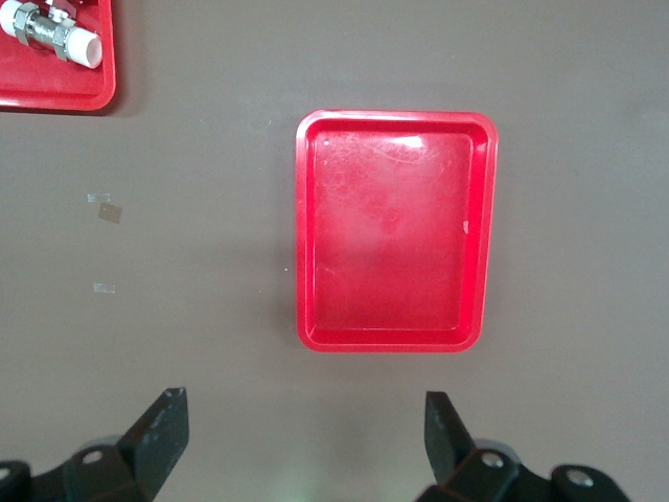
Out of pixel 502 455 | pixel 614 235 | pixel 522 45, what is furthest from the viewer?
pixel 614 235

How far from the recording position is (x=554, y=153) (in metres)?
0.56

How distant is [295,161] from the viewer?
0.56 m

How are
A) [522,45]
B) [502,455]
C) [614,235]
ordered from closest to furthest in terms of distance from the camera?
[502,455] → [522,45] → [614,235]

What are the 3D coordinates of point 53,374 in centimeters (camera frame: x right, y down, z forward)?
(-43.3, 18.7, 61.3)

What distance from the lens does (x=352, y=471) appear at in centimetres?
65.3

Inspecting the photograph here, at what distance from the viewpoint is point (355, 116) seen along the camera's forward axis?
0.52m

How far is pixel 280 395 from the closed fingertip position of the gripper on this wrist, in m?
0.49

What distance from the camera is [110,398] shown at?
0.62 m

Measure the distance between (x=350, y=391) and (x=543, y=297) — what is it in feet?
1.06

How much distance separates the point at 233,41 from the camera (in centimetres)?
52.3

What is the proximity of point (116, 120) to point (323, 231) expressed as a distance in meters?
0.32

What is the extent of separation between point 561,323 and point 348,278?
33.0 cm

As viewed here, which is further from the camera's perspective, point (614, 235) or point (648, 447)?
point (648, 447)

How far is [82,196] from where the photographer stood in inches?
22.05

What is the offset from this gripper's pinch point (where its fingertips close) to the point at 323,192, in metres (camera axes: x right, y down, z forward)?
(-0.008, -0.143, 0.399)

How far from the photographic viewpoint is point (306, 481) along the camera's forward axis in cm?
65.5

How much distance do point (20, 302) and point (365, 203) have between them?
52.6cm

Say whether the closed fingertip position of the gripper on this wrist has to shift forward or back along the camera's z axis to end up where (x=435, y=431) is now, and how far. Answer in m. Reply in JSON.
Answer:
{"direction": "back", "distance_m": 0.032}

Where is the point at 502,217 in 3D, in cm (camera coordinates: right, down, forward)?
(23.5, -5.1, 57.3)

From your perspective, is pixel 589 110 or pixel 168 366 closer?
pixel 589 110

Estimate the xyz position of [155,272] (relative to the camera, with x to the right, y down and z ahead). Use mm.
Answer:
(-263, 29, 583)

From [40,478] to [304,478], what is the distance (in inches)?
24.79

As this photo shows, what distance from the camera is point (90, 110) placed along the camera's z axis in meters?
0.51

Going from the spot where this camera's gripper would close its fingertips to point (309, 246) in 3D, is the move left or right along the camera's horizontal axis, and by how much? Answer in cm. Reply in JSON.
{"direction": "left", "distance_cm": 2.7}

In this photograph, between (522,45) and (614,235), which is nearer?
(522,45)

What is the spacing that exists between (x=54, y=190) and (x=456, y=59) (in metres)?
0.58
